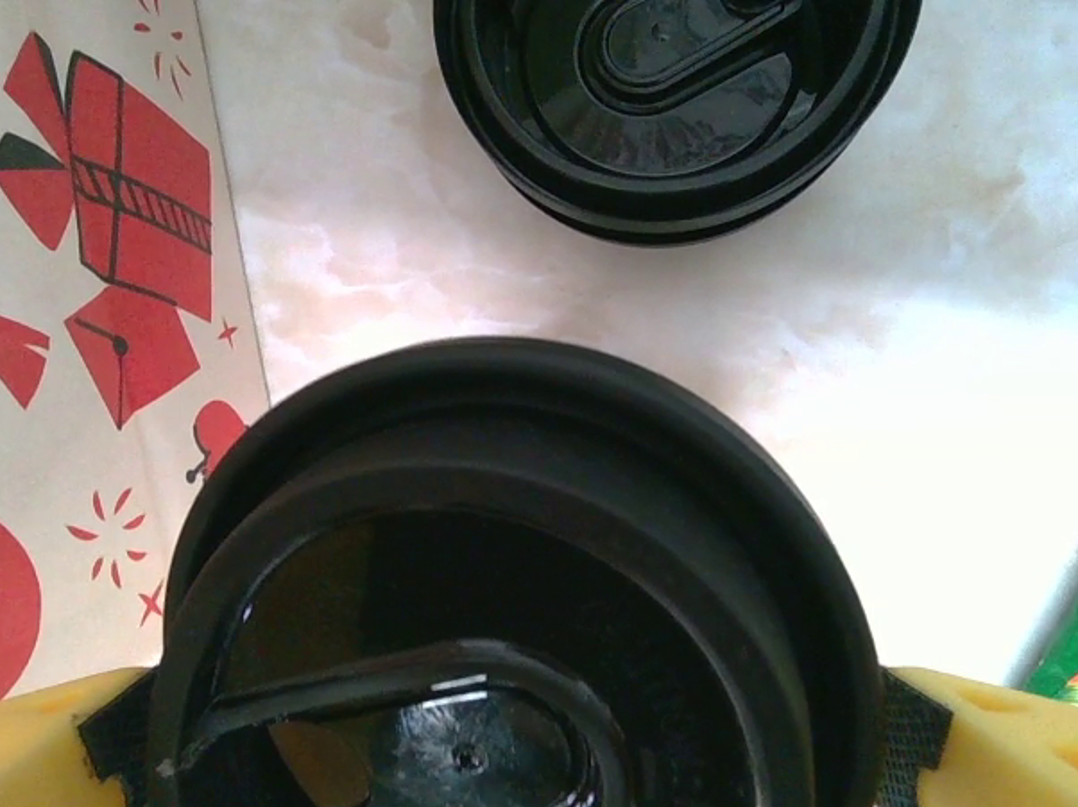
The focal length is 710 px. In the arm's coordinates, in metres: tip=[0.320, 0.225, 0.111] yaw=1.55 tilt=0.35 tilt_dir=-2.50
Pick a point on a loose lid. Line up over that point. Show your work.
Loose lid: pixel (677, 92)
Where the gripper would land: (520, 703)
Gap right in the image ≈ 0.018 m
Gap up in the image ≈ 0.096 m
Image right, in the arm's axes = (cos(yaw), sin(yaw)) = (cos(1.55), sin(1.55)) = (0.021, 1.000)
Image up, in the arm's axes = (-sin(yaw), cos(yaw)) = (-1.000, 0.021)
Move = gap right × image right + gap up × image up = 0.018 × (0.021, 1.000) + 0.096 × (-1.000, 0.021) = (-0.096, 0.020) m
New position = tip + move = (0.320, 0.225) + (-0.096, 0.020) = (0.224, 0.245) m
Length of the move = √((-0.096)² + 0.020²) = 0.098 m
Lined up to begin with (within 0.02 m)? 0.098 ≥ 0.02, so no
